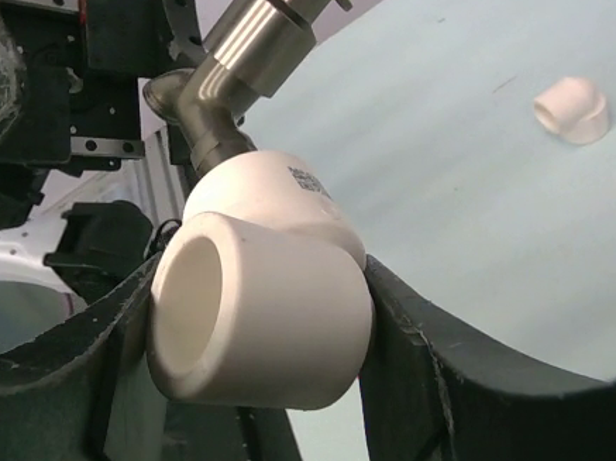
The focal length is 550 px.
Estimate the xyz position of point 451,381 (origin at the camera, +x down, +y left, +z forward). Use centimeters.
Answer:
(1.8, -1.8, 7.0)

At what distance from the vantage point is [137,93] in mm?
301

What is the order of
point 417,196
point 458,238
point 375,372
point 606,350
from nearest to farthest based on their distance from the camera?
point 375,372
point 606,350
point 458,238
point 417,196

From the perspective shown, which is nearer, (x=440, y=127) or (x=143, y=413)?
(x=143, y=413)

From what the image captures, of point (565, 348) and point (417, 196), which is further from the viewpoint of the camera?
point (417, 196)

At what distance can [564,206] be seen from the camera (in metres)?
0.433

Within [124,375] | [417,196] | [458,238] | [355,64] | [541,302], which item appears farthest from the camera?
[355,64]

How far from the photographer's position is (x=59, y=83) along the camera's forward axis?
260mm

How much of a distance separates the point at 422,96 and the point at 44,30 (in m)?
0.388

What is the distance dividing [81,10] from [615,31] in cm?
45.5

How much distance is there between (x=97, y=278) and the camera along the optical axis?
1.485 ft

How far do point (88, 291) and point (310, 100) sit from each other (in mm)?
339

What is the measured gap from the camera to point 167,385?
102 mm

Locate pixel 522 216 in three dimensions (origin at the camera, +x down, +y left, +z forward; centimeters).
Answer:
(-1.2, -16.8, 44.5)

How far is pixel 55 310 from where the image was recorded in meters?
0.658

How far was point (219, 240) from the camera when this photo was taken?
104 millimetres

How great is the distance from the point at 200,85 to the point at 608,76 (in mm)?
432

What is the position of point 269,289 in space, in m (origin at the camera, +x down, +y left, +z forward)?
(0.011, 0.007, 0.100)

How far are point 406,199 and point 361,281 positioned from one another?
0.400 m

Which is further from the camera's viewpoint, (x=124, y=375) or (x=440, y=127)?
(x=440, y=127)

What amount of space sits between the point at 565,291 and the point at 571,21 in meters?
0.282

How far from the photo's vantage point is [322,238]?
0.121 metres

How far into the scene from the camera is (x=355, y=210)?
0.527 m
